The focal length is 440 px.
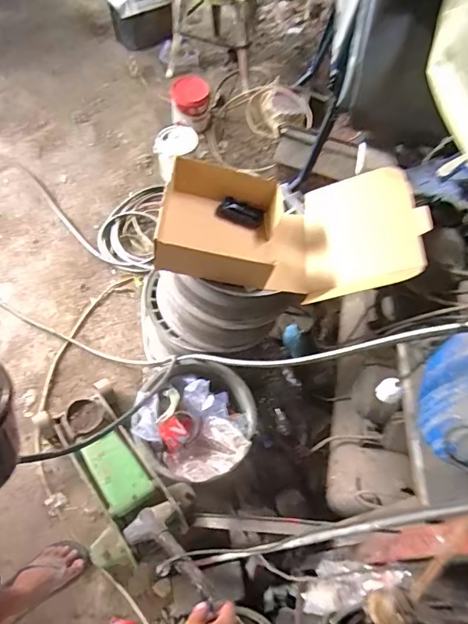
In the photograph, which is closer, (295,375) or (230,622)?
(230,622)

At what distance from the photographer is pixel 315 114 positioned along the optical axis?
2.20 metres

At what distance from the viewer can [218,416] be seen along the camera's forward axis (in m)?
1.24

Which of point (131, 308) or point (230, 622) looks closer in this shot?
point (230, 622)

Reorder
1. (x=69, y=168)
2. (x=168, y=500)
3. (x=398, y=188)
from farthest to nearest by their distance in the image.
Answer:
(x=69, y=168) > (x=168, y=500) > (x=398, y=188)

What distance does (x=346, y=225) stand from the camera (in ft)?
3.74

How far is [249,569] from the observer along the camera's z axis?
1.22 meters

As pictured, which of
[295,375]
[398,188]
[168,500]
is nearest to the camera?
[398,188]

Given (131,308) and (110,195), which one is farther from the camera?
(110,195)

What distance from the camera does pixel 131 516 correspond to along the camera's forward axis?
47.55 inches

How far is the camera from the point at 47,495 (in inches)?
52.71

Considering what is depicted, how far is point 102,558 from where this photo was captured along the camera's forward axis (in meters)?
1.18

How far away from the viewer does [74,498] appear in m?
1.34

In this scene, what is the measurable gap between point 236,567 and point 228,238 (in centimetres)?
92.9

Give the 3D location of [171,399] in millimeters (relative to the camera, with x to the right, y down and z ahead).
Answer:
(-175, 247, 1212)

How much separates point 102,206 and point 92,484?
4.176 ft

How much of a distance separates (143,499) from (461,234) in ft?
3.58

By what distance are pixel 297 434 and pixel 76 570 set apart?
31.55 inches

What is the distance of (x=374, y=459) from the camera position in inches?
44.82

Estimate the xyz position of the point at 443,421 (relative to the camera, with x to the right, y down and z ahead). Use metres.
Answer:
(0.315, 0.167, 0.660)

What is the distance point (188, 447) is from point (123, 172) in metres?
1.49

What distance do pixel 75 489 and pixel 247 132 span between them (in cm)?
193.8

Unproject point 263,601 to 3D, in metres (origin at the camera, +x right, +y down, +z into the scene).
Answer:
(0.085, 0.837, 1.216)
